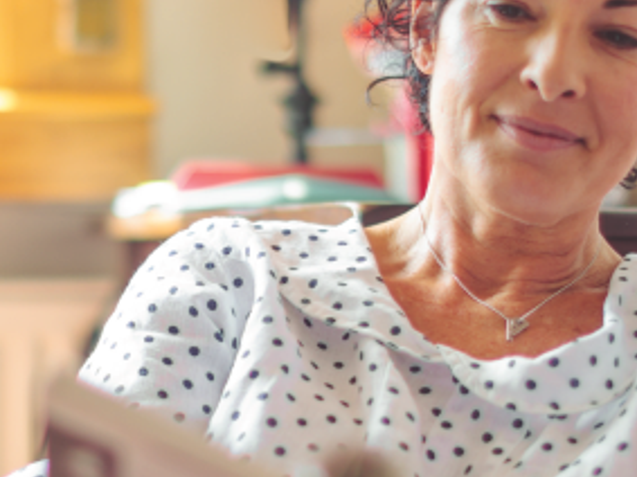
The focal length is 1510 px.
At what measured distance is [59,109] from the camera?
2061mm

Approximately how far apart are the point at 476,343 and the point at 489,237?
9 centimetres

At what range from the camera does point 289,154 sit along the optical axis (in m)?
2.22

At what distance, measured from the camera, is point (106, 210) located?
7.20 feet

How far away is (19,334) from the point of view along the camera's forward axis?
2.02 m

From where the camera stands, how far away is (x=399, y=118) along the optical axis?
191 cm

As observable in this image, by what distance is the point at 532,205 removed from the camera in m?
1.17

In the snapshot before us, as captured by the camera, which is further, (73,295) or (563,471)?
(73,295)

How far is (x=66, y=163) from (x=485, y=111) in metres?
1.00

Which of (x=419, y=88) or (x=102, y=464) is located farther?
(x=419, y=88)

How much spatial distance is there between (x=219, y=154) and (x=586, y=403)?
128cm

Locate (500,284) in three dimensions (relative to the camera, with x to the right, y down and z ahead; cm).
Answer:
(14, 4, 123)

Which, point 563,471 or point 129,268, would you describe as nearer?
point 563,471

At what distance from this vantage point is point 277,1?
7.64 feet

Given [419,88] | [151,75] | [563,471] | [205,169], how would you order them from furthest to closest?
[151,75]
[205,169]
[419,88]
[563,471]

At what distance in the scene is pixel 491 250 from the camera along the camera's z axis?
123 cm

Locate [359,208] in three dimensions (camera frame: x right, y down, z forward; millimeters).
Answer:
(34, -26, 1334)

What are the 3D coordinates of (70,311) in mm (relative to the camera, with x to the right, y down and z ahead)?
(-338, 99, 2053)

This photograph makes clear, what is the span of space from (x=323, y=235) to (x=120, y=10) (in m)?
1.00

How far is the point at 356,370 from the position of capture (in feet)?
3.68

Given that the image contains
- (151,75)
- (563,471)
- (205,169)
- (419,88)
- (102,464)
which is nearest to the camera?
(102,464)

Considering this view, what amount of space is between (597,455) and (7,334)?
3.74ft

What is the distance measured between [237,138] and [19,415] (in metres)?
0.57
